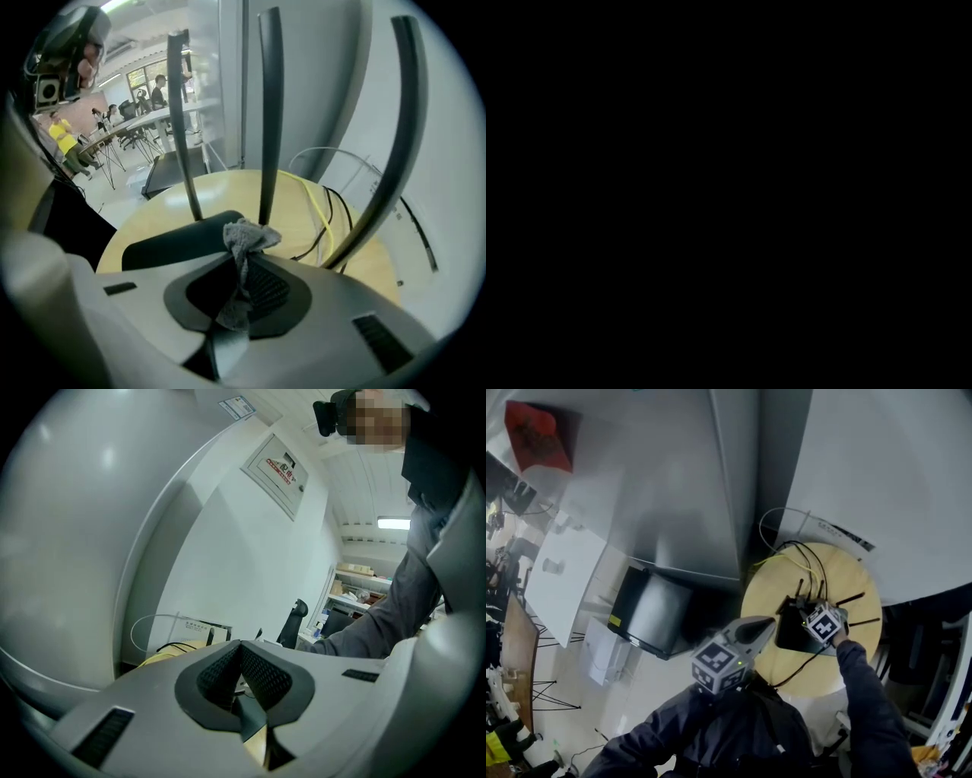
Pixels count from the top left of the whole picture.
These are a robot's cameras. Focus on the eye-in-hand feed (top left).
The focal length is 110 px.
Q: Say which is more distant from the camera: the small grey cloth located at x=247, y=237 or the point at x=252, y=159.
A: The point at x=252, y=159.
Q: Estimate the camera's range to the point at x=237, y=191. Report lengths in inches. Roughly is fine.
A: 9 in.
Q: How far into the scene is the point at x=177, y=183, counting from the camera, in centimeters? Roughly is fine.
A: 58 cm.
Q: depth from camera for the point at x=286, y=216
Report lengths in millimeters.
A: 195 mm.
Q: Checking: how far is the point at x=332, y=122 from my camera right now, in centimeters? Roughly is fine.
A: 39 cm.
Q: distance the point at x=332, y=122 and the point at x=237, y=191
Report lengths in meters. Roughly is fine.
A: 0.54 m.
